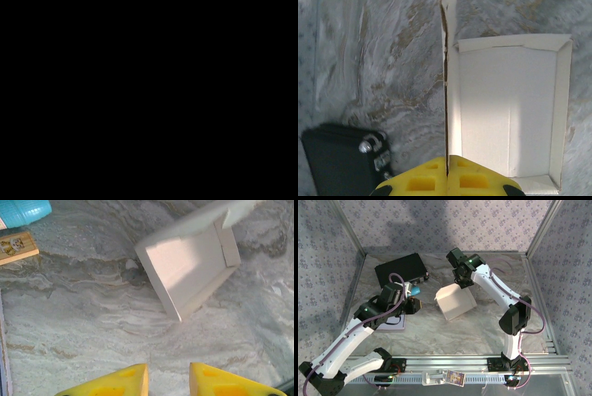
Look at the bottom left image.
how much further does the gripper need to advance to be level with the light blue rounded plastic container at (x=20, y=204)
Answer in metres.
0.208 m.
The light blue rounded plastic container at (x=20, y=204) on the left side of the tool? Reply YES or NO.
YES.
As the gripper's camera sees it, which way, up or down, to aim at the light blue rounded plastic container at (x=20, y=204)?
Up.
